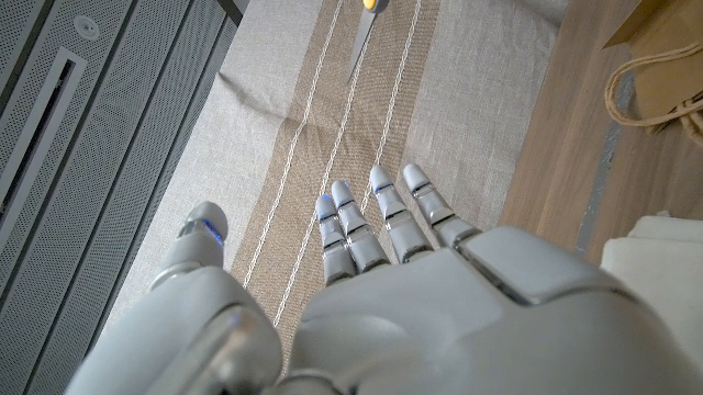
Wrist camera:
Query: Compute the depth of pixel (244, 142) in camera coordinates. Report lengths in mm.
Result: About 664 mm.
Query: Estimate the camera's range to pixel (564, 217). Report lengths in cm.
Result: Roughly 29.7 cm from the viewpoint.
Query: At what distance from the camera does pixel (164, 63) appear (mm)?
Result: Around 1221 mm.
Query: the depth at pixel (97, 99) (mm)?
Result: Pixel (97, 99) sits about 1039 mm away.
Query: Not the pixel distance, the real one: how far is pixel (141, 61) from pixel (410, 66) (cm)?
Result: About 126.3 cm.
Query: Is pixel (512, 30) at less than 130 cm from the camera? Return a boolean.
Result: True
